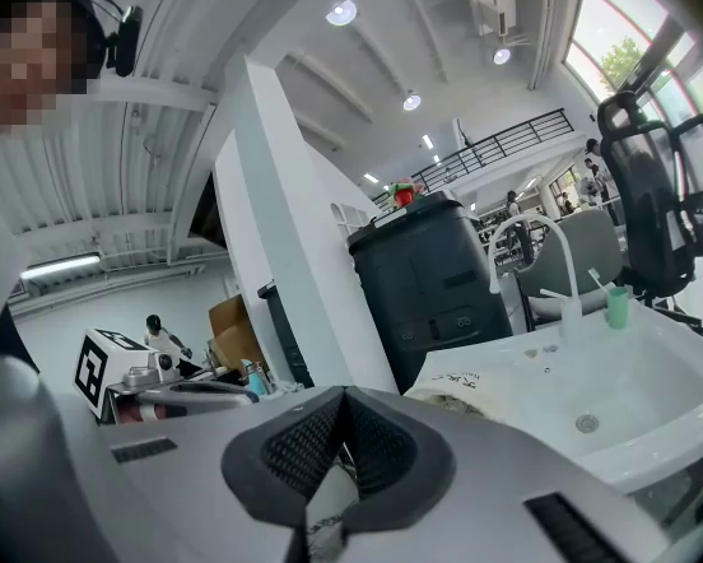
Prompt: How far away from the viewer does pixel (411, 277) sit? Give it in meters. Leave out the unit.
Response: 0.741

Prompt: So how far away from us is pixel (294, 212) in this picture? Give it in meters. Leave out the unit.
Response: 0.630

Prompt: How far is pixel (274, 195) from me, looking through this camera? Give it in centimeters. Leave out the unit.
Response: 64.7

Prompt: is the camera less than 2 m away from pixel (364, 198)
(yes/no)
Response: No.

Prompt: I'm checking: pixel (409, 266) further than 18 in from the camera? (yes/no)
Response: Yes.

